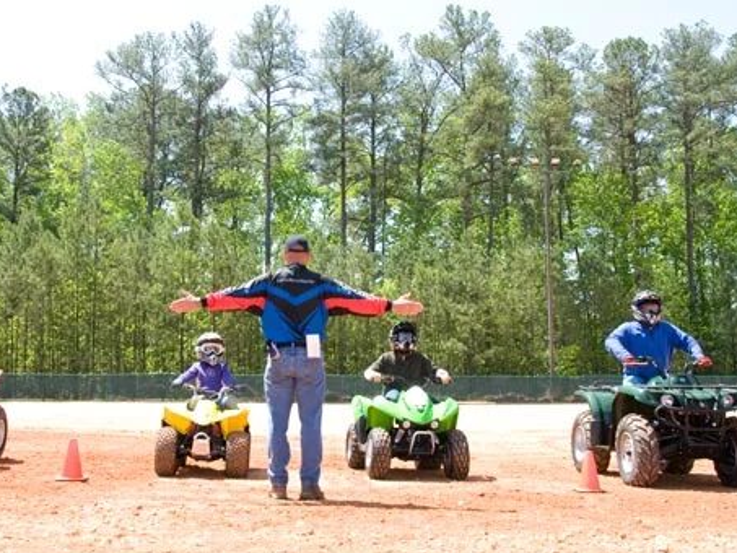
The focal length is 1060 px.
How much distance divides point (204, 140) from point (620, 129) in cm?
2417

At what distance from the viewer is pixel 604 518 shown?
8186 mm

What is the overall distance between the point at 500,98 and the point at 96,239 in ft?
78.3

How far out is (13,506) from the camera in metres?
8.19

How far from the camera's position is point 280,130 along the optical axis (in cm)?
5932

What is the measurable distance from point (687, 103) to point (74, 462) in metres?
54.5

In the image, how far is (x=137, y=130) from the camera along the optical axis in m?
61.0

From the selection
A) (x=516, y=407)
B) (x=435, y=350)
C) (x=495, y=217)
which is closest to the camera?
(x=516, y=407)

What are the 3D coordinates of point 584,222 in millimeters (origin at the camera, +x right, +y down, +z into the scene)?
(13051, -3292, 64453)

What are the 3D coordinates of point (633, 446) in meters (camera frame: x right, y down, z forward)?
(2.71, 1.74, 10.92)

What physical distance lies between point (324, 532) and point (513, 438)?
14.4 meters

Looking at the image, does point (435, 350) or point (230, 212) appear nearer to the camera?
point (435, 350)

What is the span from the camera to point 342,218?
61435mm

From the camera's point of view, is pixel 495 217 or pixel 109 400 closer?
pixel 109 400

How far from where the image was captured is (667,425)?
1132cm

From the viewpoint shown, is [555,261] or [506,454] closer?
[506,454]

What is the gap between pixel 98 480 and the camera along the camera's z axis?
34.4 ft

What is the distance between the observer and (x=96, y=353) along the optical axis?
56559mm

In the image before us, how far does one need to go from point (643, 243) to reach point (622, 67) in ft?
34.5

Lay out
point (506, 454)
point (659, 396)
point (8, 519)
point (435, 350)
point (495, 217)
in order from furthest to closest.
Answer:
point (495, 217), point (435, 350), point (506, 454), point (659, 396), point (8, 519)

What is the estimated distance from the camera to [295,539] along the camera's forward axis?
668cm

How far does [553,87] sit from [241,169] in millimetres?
19157

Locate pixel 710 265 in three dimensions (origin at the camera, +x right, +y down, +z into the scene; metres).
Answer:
(21.54, -0.67, 67.70)
